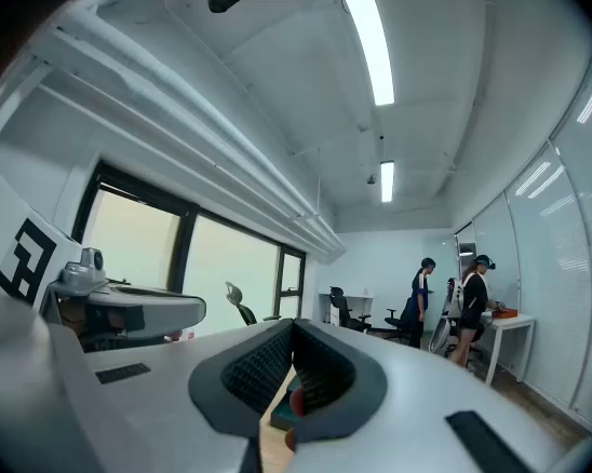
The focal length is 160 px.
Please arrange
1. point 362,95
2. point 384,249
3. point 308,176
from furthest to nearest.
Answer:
point 384,249
point 308,176
point 362,95

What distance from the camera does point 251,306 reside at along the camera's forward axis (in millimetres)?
2107

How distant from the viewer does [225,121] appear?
83.1 cm

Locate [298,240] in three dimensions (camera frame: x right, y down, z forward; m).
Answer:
(0.046, 0.066, 2.757)

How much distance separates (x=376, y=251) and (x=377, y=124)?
2.872 metres

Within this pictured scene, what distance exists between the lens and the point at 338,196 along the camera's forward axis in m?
3.993

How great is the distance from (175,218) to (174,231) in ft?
0.395

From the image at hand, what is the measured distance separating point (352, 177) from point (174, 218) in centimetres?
326.4

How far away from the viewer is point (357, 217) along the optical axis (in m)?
4.305

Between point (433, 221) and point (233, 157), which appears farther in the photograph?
point (433, 221)

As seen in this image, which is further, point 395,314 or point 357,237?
point 357,237

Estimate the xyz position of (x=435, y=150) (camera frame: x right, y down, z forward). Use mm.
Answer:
(2537, -1559, 2177)

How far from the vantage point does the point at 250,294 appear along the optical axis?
212.2 cm

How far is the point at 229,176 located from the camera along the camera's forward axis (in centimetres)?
139.9

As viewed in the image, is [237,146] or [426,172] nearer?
[237,146]

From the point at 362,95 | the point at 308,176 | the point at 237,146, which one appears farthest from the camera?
the point at 308,176

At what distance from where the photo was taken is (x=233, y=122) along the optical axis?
1.439 m

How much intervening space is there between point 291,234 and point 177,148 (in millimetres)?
1881

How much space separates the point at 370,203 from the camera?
4.194 m

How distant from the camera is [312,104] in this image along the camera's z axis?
1.750 meters

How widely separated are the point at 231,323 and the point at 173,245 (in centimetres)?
114.7

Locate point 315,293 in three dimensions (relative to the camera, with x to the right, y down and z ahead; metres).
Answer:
(0.443, 1.261, 3.461)

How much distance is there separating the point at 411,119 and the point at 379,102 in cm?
113.3
